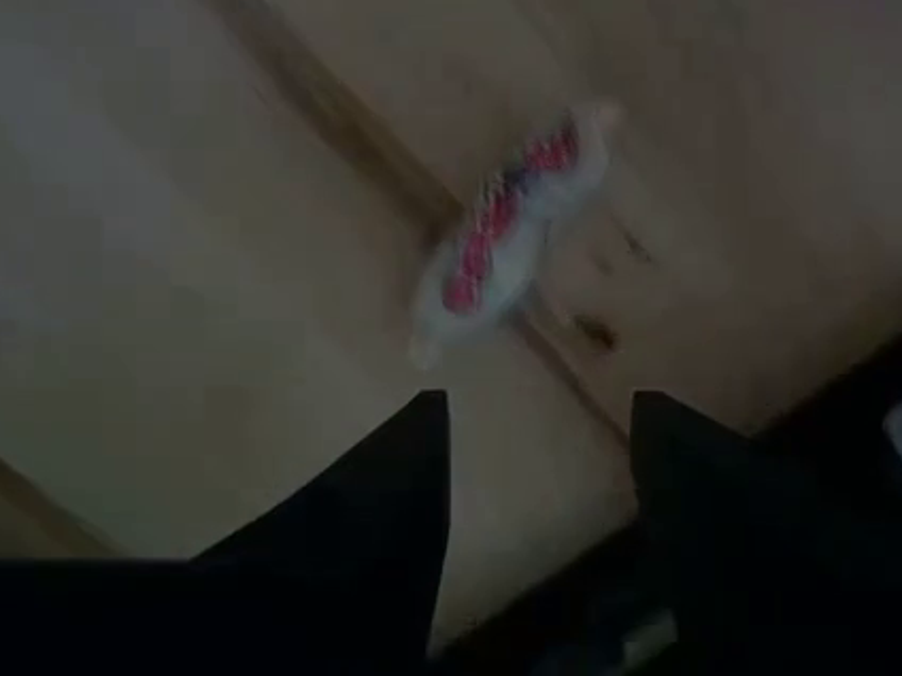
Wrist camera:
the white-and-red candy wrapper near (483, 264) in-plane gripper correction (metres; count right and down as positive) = (-0.010, -0.005)
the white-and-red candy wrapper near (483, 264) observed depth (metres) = 0.166
